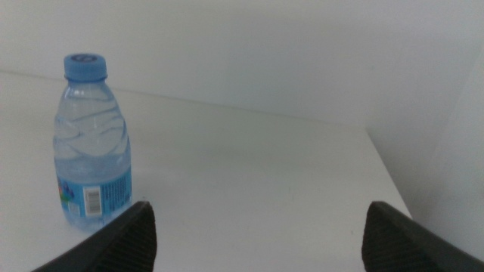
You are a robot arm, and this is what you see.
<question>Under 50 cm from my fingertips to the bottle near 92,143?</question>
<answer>Yes</answer>
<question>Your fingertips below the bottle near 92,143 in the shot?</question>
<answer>Yes</answer>
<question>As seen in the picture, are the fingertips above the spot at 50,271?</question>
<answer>Yes</answer>
